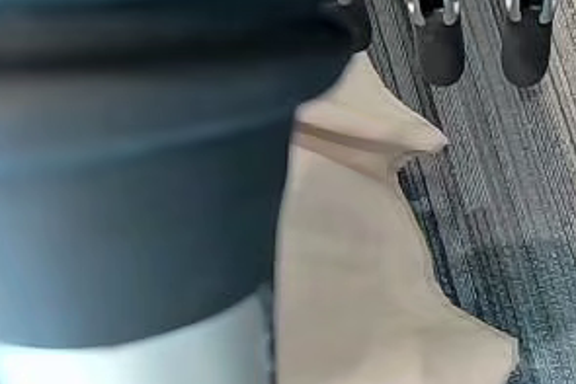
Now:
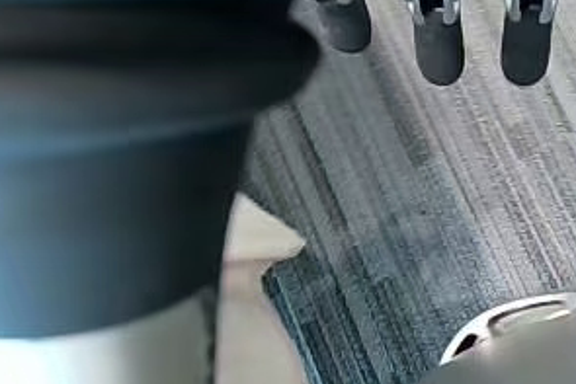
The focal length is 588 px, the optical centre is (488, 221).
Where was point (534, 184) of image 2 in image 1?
out of view
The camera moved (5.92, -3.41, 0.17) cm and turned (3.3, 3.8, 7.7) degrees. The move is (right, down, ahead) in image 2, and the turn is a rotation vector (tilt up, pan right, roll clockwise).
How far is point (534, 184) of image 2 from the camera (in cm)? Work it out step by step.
Same point in image 1: out of view, so can't triangulate
Depth by eye ≈ 57.8 cm
